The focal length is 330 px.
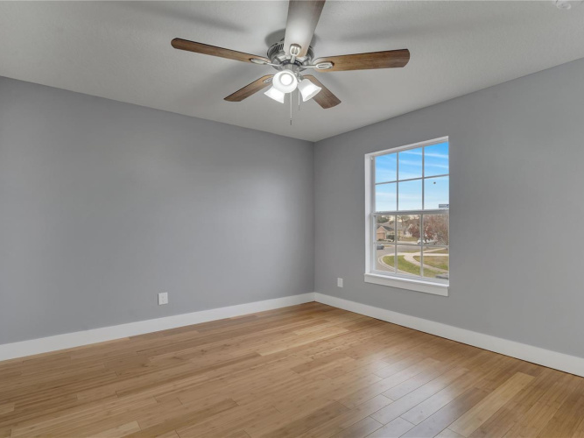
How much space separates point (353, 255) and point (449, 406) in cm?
246

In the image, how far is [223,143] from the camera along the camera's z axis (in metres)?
4.21

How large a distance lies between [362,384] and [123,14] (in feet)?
9.85

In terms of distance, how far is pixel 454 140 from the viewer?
3401mm

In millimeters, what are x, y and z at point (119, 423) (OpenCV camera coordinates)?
(-1044, 1236, 2000)

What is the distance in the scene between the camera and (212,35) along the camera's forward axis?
2.31 meters

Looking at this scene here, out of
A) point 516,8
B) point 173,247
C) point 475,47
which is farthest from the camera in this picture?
point 173,247

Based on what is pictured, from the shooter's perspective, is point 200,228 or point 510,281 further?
point 200,228

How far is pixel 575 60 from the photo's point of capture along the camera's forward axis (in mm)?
2625

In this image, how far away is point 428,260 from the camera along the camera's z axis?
3.73m

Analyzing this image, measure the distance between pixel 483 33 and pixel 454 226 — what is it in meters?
1.80

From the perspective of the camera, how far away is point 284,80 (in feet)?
7.36

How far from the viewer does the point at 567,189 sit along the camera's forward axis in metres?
2.68

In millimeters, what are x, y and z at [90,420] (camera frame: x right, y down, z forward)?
(-1242, 1239, 2039)

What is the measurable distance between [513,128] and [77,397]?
4.10 metres

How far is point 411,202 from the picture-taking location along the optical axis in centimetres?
391

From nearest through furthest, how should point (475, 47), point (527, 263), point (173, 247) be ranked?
point (475, 47) < point (527, 263) < point (173, 247)

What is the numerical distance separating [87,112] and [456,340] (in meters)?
4.34

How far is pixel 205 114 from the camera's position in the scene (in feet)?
12.8

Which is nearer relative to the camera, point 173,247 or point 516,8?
point 516,8

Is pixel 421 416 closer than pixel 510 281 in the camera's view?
Yes

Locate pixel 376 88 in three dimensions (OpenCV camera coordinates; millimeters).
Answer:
(805, -1235, 3146)

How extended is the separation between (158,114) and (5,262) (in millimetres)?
2035
